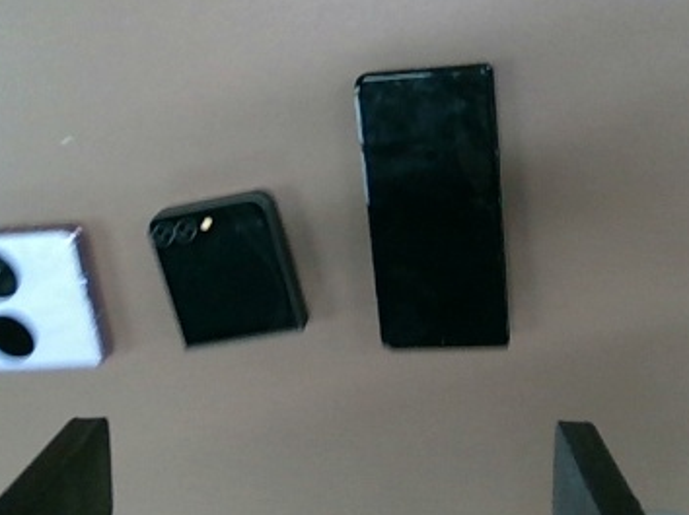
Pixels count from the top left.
### How far ahead along the tool axis is the long slim black slab from the TCP?
Close to 0.235 m.

### How far is the long slim black slab from the tool's pointing line, up or down, in the wrist camera image?
About 0.012 m up.

### Left or right: which way must the jaws travel to line up with the long slim black slab?
That's right.

